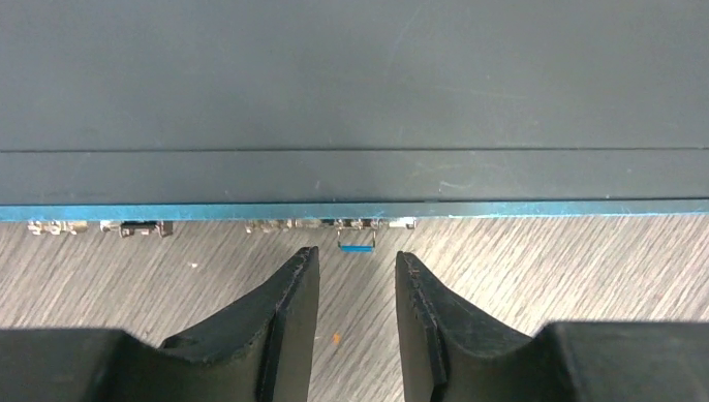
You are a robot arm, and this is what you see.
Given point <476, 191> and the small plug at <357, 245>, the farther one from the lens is the small plug at <357, 245>.
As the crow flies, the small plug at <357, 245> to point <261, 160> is 1.8 inches.
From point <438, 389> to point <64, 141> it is 5.0 inches.
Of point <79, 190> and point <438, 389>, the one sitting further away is point <79, 190>.
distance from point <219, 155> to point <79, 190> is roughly 1.7 inches
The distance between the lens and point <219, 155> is 5.2 inches.
